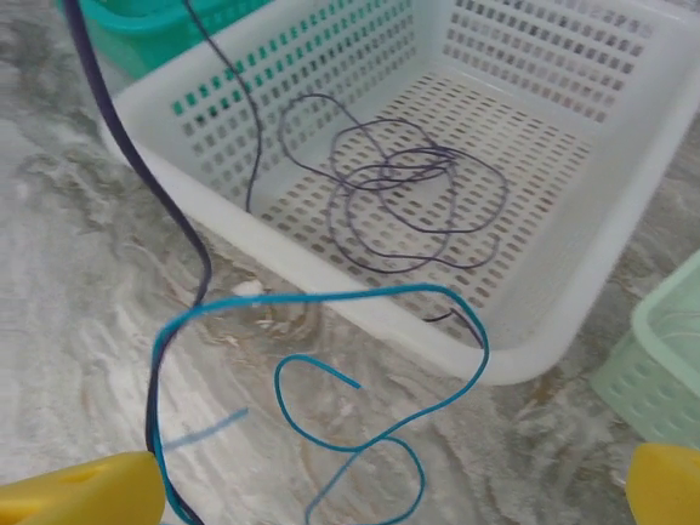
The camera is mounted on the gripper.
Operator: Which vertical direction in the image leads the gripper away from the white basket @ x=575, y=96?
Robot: down
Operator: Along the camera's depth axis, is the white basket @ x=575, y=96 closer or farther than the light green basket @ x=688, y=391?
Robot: farther
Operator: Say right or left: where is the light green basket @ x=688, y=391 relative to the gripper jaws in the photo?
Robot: right
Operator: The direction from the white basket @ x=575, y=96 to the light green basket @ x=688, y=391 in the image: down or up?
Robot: down
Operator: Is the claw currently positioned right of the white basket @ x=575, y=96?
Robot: no
